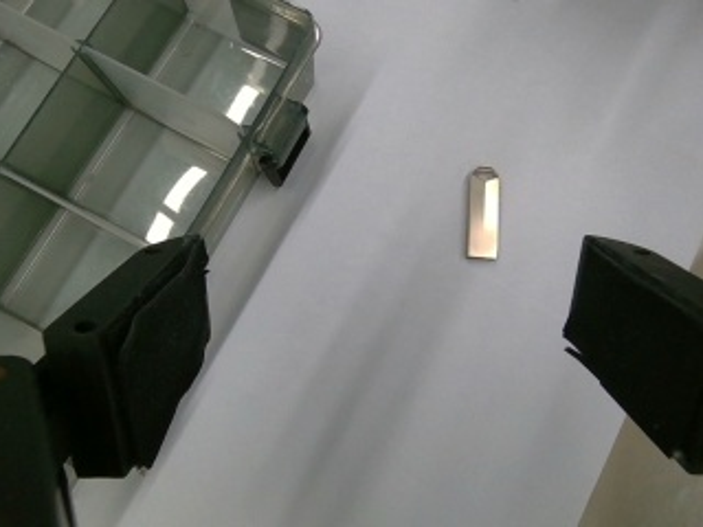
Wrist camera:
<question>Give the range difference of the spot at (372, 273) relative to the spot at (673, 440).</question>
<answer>The spot at (372, 273) is 118 millimeters farther back.</answer>
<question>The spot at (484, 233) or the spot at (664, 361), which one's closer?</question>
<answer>The spot at (664, 361) is nearer.</answer>
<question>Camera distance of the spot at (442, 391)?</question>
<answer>I'd say 187 millimeters.</answer>
